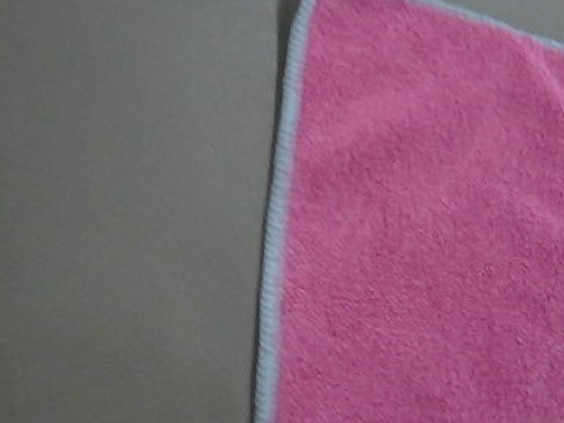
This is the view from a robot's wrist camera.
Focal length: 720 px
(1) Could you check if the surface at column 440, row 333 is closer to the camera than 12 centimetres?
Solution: Nope
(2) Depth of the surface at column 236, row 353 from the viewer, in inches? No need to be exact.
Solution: 8 inches
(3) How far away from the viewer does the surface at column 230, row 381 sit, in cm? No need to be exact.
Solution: 21 centimetres
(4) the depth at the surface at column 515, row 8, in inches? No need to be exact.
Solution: 11 inches
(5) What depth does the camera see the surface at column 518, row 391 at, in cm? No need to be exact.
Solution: 24 centimetres
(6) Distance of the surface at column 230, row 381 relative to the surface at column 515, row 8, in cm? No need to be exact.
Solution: 18 centimetres
